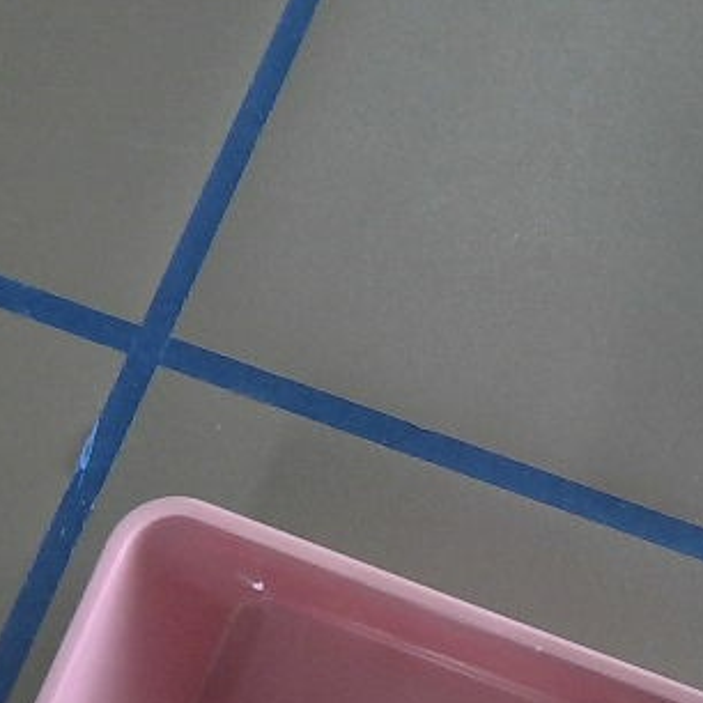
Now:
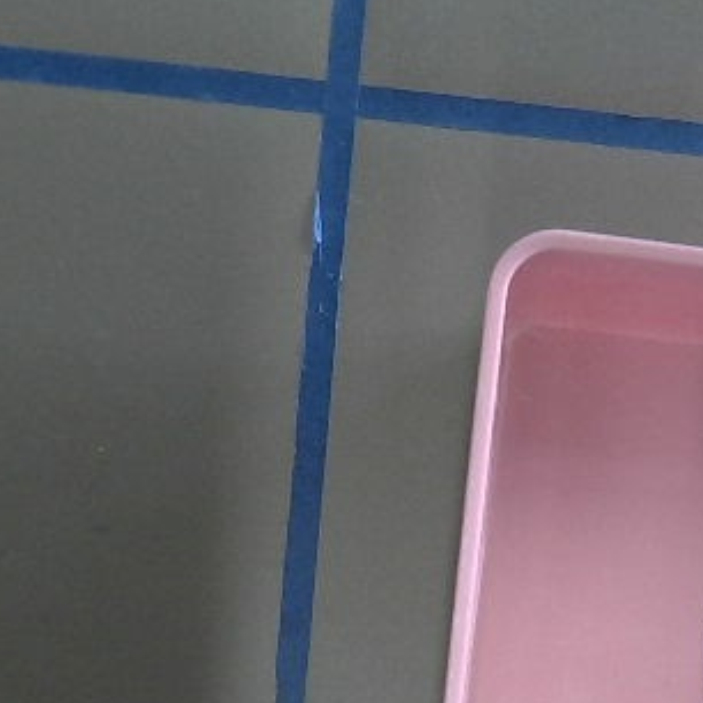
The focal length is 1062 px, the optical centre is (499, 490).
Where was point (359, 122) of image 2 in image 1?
[159, 370]
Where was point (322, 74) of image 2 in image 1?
[139, 319]
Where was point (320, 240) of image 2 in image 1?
[84, 467]
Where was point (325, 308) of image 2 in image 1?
[66, 532]
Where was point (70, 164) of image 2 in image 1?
out of view
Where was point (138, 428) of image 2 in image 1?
out of view
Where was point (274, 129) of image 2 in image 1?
[76, 356]
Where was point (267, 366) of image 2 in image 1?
out of view
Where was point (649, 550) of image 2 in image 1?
out of view
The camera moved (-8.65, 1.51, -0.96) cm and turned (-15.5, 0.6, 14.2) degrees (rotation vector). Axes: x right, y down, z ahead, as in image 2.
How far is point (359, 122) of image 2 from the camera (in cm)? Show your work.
Same point in image 1: (159, 370)
Lens distortion: small
Corrected for the turn = (159, 370) rotated by (15.5, -0.6, -14.2) degrees = (69, 162)
Shift in x = 69 − 359 = -290 px
Pixels from centre = 69 − 499 = -430 px
Depth = (focal length × move right − pixels from centre × move ahead) ÷ shift = (1062 × (-8.65) − (-430) × (-0.96)) ÷ (-290) = (-9186.3 − 412.8) ÷ (-290) = -9599.1 ÷ (-290) = 33.1 cm
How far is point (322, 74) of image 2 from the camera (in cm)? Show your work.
Same point in image 1: (139, 319)
Lens distortion: small
Corrected for the turn = (139, 319) rotated by (15.5, -0.6, -14.2) degrees = (29, 112)
Shift in x = 29 − 322 = -293 px
Pixels from centre = 29 − 499 = -470 px
Depth = (focal length × move right − pixels from centre × move ahead) ÷ shift = (1062 × (-8.65) − (-470) × (-0.96)) ÷ (-293) = (-9186.3 − 451.2) ÷ (-293) = -9637.5 ÷ (-293) = 32.9 cm
